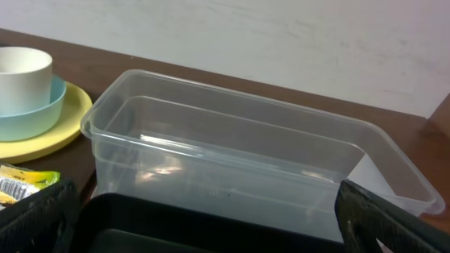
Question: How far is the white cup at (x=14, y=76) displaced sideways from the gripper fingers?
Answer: My estimate is 0.205 metres to the left.

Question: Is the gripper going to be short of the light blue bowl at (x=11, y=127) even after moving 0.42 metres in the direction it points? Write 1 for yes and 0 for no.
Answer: 0

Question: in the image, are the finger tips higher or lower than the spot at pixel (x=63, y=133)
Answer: In the image, the finger tips appear lower than the spot at pixel (x=63, y=133).

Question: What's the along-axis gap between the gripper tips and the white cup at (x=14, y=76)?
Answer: Roughly 0.193 metres ahead of the tips.

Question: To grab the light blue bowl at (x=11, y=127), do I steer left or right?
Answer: The answer is left.

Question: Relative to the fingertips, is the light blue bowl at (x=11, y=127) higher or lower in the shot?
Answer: In the shot, the light blue bowl at (x=11, y=127) appears higher than the fingertips.

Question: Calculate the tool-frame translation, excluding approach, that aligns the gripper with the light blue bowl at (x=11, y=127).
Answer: You'd move 0.217 metres to the left and 0.071 metres down.

